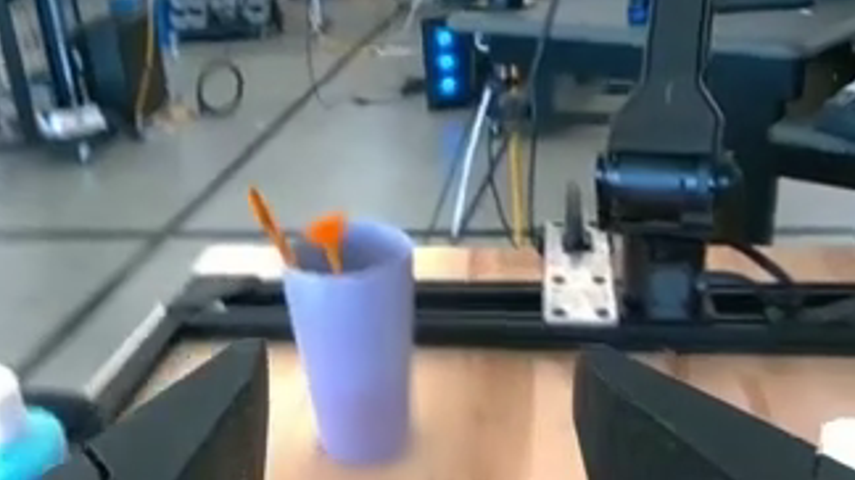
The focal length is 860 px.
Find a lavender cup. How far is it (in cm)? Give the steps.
Position in the image: (352, 333)
Opposite edges: (298, 350), (411, 326)
Apparent size = √((411 - 298)² + (350 - 326)²) = 116 px
Actual size ≈ 6.7 cm
Depth = focal length × actual size / apparent size = 860 × 6.7 / 116 = 49.7 cm
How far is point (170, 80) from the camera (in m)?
5.230
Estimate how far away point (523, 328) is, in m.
0.611
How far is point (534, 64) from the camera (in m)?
1.062
